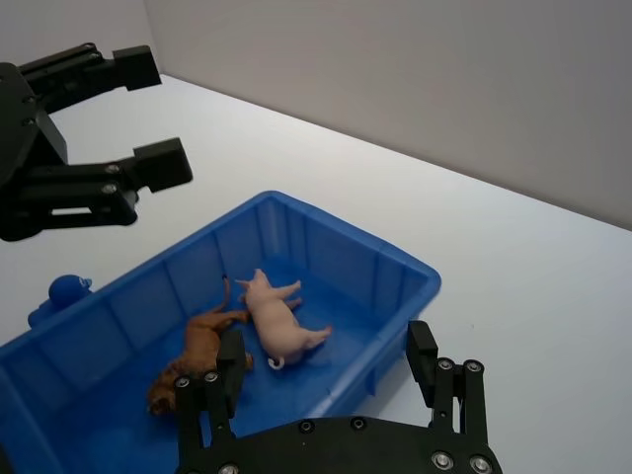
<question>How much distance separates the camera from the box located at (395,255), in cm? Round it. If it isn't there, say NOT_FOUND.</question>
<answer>Maybe 29 centimetres.</answer>
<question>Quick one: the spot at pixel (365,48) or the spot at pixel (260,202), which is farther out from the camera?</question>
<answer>It would be the spot at pixel (365,48).</answer>
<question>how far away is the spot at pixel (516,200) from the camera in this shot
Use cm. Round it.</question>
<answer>The depth is 45 centimetres.</answer>
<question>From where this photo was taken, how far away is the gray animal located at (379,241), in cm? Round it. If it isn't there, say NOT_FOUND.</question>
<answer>NOT_FOUND</answer>
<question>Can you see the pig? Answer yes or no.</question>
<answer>Yes.</answer>
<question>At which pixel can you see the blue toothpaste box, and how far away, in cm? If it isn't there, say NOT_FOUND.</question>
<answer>NOT_FOUND</answer>
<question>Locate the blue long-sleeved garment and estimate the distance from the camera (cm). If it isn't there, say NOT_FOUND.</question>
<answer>NOT_FOUND</answer>
